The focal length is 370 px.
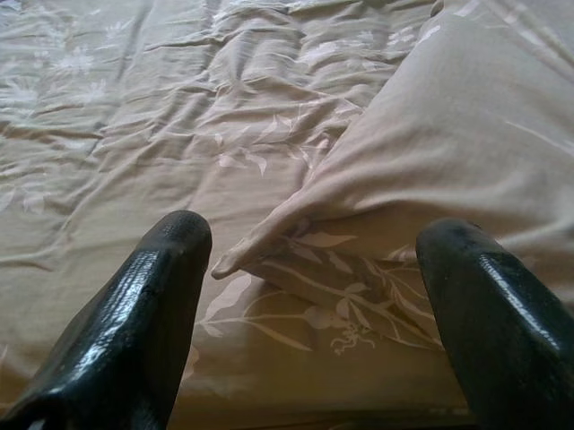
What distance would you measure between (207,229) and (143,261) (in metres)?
0.029

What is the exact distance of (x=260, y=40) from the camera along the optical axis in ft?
1.941

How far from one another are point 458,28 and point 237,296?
36.4cm

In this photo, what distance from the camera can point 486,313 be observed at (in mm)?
69

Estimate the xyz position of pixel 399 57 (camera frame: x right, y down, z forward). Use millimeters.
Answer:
(170, -234, 539)

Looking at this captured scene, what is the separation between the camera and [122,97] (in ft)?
1.781

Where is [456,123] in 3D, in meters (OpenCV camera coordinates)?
(0.137, -0.072, 0.288)

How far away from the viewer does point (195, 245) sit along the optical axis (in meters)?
0.087

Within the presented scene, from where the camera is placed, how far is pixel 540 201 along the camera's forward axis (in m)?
0.243

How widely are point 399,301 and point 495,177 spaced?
11.7 cm

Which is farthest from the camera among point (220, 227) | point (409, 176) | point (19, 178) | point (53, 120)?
point (53, 120)

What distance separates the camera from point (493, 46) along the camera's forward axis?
357 millimetres

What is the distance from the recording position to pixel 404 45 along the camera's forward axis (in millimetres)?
554

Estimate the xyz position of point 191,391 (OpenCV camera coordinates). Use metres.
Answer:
(-0.085, 0.160, 0.322)

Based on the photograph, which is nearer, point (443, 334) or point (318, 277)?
point (443, 334)

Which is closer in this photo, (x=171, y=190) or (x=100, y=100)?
(x=171, y=190)

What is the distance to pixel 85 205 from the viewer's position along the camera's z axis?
0.428 meters

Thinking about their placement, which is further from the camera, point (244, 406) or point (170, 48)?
point (170, 48)

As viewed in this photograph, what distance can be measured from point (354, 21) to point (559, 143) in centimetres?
43.4

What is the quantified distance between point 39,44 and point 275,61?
44.6 cm

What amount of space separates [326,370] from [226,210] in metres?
0.195

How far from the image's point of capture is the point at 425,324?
27.6cm

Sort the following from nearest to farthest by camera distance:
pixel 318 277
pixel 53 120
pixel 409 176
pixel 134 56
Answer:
1. pixel 409 176
2. pixel 318 277
3. pixel 53 120
4. pixel 134 56
